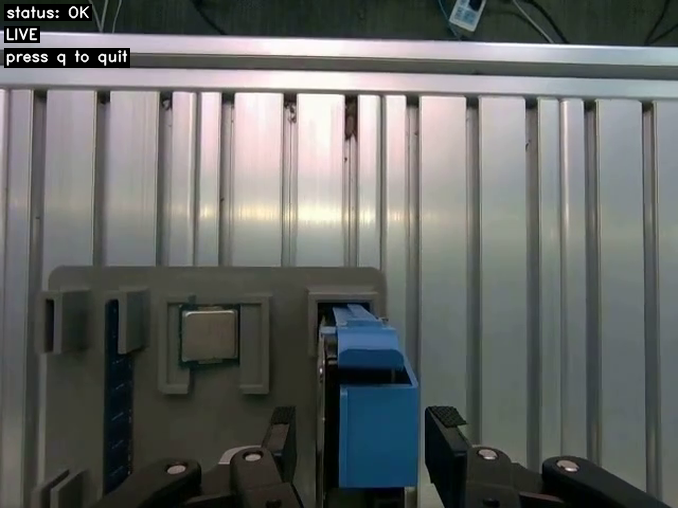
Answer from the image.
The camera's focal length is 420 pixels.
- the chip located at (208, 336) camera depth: 10 in
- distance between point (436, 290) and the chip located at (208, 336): 6 in
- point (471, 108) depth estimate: 11 in
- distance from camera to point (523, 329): 11 in
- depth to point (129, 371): 10 in
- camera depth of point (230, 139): 11 in
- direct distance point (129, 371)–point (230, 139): 6 in
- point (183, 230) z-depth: 11 in
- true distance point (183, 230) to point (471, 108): 8 in
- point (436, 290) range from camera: 11 in
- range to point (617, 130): 11 in
